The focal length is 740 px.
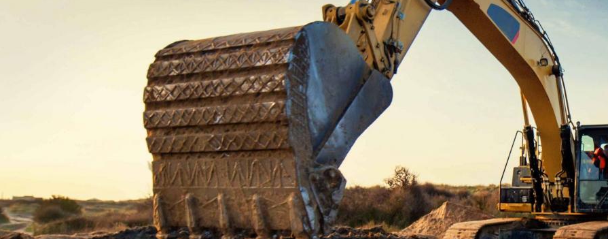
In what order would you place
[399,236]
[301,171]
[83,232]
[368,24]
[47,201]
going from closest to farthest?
[301,171] < [368,24] < [399,236] < [83,232] < [47,201]

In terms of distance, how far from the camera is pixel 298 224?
5212 millimetres

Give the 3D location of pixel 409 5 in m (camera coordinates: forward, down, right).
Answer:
(7.06, -1.10, 1.02)

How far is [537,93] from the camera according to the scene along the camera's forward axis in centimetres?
1005

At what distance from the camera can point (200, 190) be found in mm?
5689

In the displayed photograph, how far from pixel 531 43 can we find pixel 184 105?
5.76m

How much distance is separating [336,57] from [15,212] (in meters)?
22.0

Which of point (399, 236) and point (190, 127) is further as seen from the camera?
point (399, 236)

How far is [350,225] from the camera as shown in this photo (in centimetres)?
1769

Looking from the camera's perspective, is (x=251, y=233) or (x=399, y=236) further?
(x=399, y=236)

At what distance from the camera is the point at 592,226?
9.26 meters

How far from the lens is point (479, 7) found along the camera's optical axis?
28.5 feet

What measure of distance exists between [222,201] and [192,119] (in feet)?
2.19

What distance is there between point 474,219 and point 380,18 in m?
9.29

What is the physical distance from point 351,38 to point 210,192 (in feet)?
5.57

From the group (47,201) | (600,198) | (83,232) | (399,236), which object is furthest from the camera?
(47,201)

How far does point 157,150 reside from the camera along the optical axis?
586cm

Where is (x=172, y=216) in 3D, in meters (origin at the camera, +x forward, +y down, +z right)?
(5.91, 0.77, -1.05)

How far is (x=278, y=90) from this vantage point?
5201 mm

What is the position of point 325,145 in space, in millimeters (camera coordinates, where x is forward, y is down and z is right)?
(5501, 192, 162)

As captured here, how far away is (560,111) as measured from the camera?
33.8ft

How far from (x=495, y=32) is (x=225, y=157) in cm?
486

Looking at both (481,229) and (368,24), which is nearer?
(368,24)
